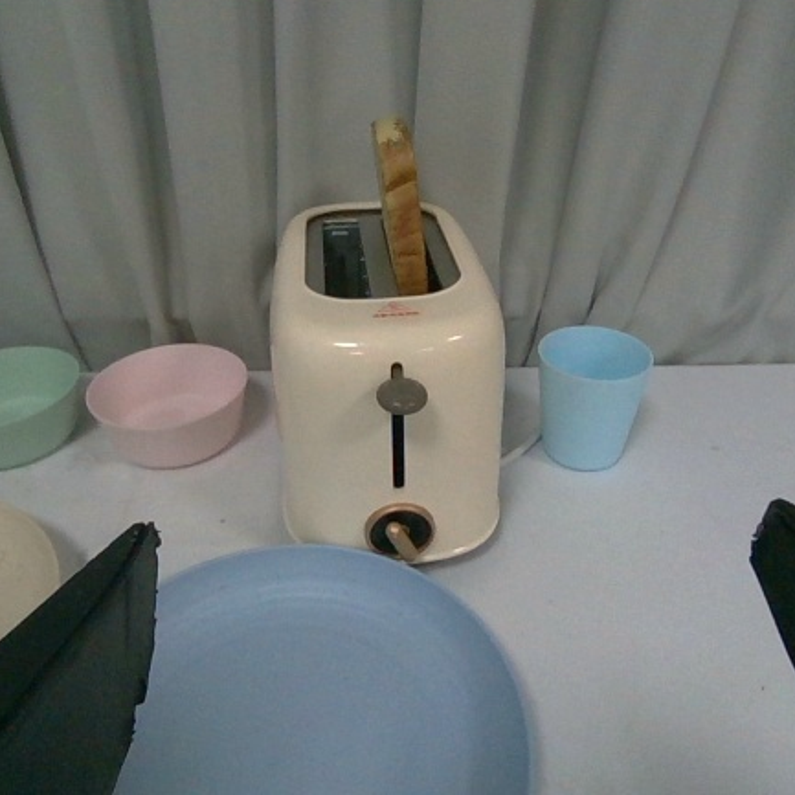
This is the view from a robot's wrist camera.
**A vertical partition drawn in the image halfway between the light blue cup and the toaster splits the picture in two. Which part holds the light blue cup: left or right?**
right

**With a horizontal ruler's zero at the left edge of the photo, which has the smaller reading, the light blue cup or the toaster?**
the toaster

